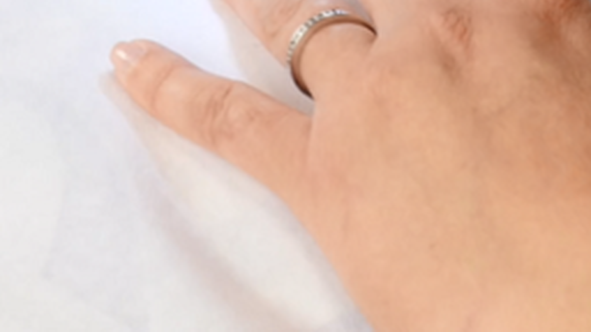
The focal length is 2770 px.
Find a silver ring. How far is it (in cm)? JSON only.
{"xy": [308, 31], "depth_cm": 65.3}
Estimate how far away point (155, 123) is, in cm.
64.6
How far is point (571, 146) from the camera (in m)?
0.60
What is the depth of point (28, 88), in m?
0.65
